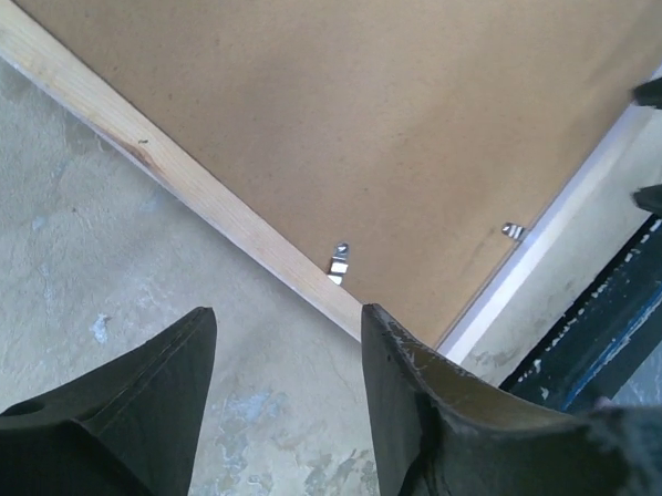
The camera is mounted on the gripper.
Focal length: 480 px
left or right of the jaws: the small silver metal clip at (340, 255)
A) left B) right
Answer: B
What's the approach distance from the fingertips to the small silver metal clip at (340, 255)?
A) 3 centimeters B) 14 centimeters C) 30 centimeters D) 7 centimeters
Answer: D
